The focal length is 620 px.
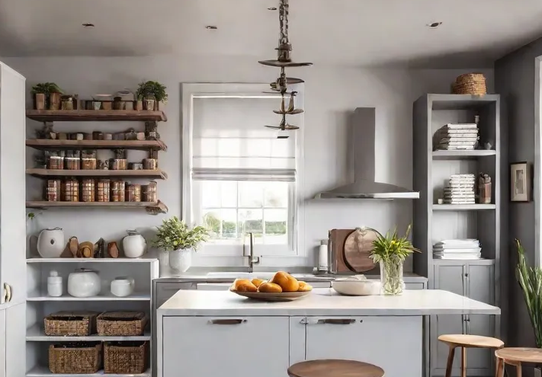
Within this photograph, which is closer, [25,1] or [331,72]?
[25,1]

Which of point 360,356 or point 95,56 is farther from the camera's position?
point 95,56

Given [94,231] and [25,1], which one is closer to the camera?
[25,1]

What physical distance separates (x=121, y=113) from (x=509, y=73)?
323 cm

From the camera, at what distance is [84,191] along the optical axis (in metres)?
4.93

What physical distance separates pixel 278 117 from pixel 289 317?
2.72 metres

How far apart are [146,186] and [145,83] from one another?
85cm

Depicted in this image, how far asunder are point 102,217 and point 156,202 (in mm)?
554

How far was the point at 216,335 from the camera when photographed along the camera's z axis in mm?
3007

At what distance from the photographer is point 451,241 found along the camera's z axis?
5129mm

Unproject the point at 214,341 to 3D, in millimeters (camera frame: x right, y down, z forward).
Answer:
(-276, 751, 3006)

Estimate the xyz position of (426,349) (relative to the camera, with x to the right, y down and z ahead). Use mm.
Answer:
(1258, 1302, 4961)

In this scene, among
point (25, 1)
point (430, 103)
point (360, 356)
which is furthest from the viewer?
point (430, 103)

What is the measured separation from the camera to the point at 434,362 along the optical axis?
4.95 metres

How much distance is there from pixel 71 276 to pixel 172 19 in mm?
2148

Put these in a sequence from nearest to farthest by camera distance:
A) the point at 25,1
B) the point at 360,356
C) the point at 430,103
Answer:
the point at 360,356 < the point at 25,1 < the point at 430,103

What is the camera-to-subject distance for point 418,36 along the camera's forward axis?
467 cm

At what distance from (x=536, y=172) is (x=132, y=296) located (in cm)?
329

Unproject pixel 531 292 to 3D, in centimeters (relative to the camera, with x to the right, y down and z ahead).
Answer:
(191, 76, 451)

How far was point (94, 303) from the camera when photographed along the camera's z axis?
5224 mm

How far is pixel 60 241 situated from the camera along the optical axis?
4.97 metres

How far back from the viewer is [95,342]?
4.89 meters

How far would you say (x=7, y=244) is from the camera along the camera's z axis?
4242 millimetres
